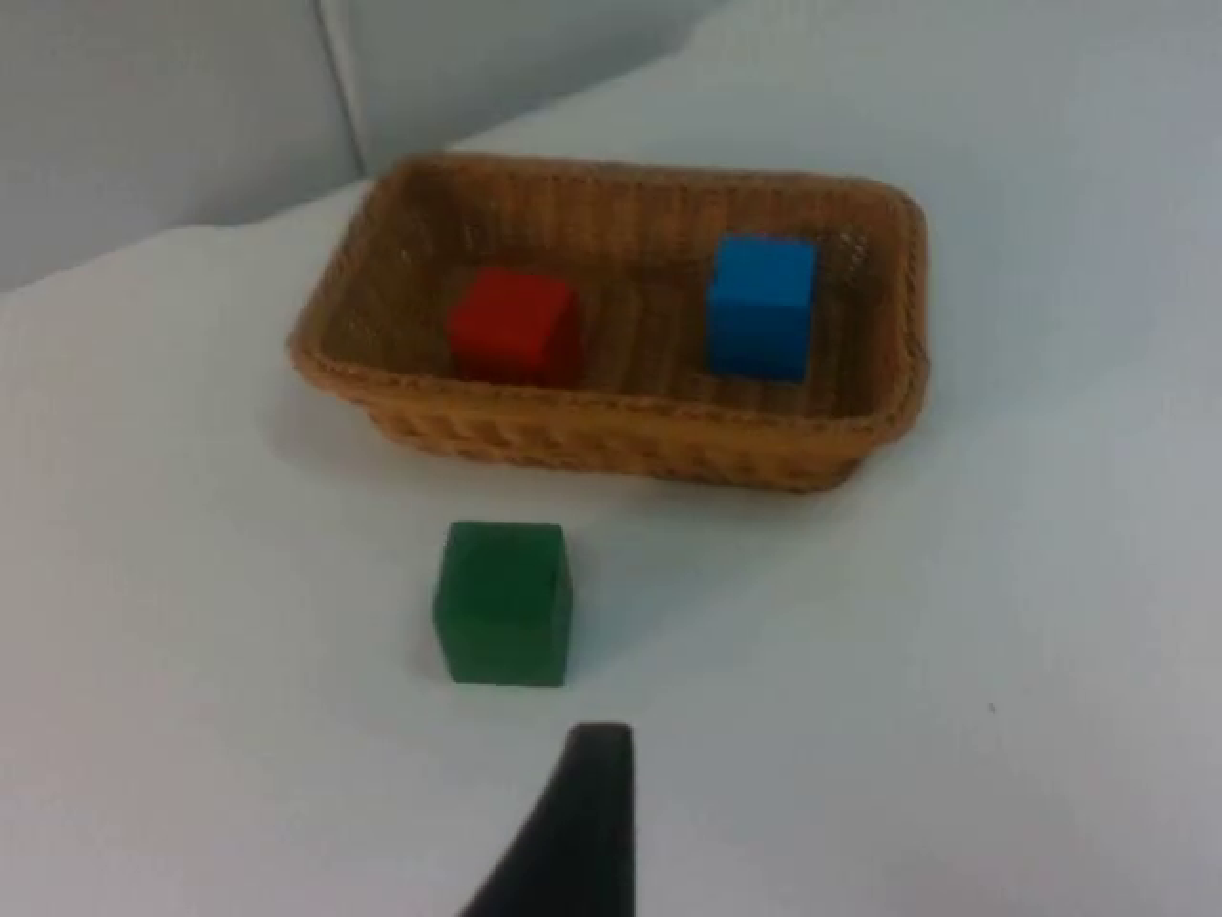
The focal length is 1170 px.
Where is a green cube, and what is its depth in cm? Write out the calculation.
Location: (503, 604)
Opposite edges: (499, 685), (505, 523)
Apparent size = √((505 - 499)² + (685 - 523)²) = 162 px
Actual size ≈ 6.8 cm
Depth = focal length · actual size / apparent size = 1170 · 6.8 / 162 = 49.1 cm
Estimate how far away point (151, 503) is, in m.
0.576
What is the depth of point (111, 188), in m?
0.698
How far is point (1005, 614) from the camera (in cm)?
50.9
